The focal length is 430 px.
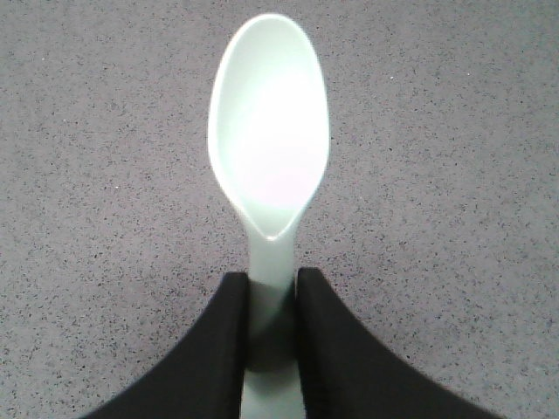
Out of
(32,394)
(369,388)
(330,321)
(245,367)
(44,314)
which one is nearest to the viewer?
(369,388)

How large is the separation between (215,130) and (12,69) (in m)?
0.508

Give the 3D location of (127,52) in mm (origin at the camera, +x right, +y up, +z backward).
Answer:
(-176, 170, -530)

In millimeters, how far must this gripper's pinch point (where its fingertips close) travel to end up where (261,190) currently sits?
30

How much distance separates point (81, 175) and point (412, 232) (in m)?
0.348

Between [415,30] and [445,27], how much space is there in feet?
0.127

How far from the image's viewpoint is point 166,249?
423mm

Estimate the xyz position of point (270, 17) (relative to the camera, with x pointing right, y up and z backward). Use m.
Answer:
(0.000, 0.050, -0.124)

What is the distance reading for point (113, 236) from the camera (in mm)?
428

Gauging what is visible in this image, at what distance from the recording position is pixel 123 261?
41.7cm

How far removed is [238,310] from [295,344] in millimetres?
31

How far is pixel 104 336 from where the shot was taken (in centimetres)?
38.7

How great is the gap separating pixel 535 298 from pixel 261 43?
0.406 meters

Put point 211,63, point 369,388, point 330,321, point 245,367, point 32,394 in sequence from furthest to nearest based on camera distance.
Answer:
point 211,63 → point 32,394 → point 245,367 → point 330,321 → point 369,388

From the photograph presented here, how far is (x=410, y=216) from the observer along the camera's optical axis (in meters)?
0.441

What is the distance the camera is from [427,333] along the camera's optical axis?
39.2cm

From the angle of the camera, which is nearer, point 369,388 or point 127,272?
point 369,388

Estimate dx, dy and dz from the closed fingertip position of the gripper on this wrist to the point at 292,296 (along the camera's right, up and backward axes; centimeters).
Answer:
(0.6, 0.1, 0.0)

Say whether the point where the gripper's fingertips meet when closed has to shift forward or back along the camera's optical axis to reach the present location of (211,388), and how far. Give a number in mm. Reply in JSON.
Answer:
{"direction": "back", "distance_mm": 55}

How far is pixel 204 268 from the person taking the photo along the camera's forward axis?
415 millimetres

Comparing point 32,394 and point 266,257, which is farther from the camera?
point 32,394

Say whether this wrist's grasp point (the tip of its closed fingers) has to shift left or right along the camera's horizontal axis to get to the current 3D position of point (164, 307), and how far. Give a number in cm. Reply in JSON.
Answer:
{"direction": "left", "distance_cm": 9.8}

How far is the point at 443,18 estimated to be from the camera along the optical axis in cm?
56.3

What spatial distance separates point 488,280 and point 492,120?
0.189m

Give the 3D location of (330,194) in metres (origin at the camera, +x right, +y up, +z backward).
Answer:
(0.063, -0.003, -0.451)

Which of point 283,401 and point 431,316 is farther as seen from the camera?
point 431,316

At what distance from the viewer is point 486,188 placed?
0.456 metres
